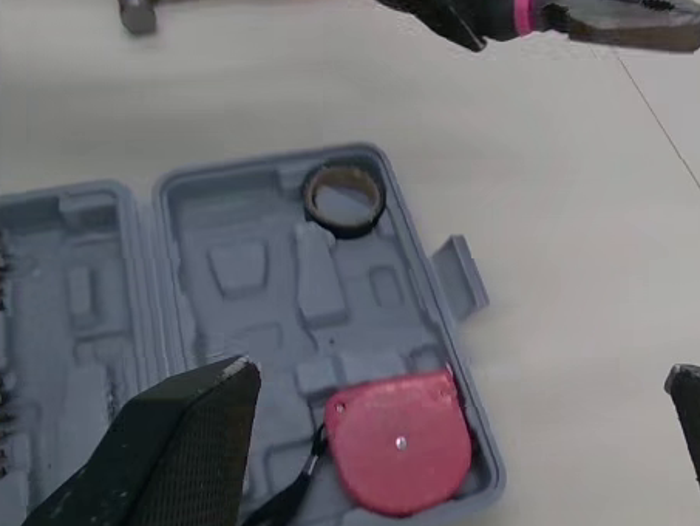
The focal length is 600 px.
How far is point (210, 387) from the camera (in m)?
0.080
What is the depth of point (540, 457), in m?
0.270
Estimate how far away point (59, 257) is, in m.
0.279
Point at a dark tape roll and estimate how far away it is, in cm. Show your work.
Location: (357, 177)
Endpoints: (303, 199), (385, 199)
Size in pixels = 385 − 303 = 82 px
True size ≈ 4.1 cm
Depth = focal length × true size / size in pixels = 600 × 4.1 / 82 = 30.0 cm
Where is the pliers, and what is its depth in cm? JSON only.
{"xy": [618, 8], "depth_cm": 19.1}
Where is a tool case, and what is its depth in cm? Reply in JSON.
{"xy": [129, 294], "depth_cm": 27.1}
